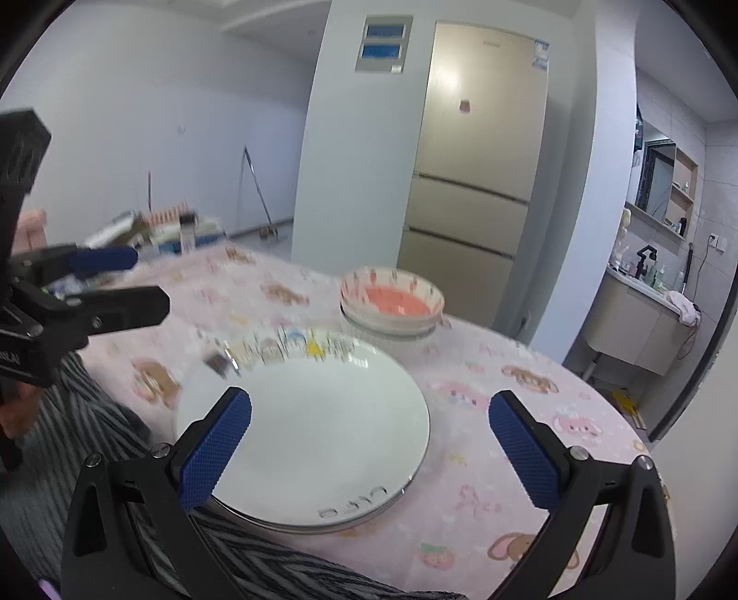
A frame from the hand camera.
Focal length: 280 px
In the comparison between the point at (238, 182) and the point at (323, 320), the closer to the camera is the point at (323, 320).
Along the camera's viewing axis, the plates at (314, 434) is 0.2 m out.
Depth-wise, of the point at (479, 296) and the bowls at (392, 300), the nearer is the bowls at (392, 300).
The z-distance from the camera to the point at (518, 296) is 1.6 m.
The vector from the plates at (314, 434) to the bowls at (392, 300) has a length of 0.2 m.
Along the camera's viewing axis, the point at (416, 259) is 1.3 m out.
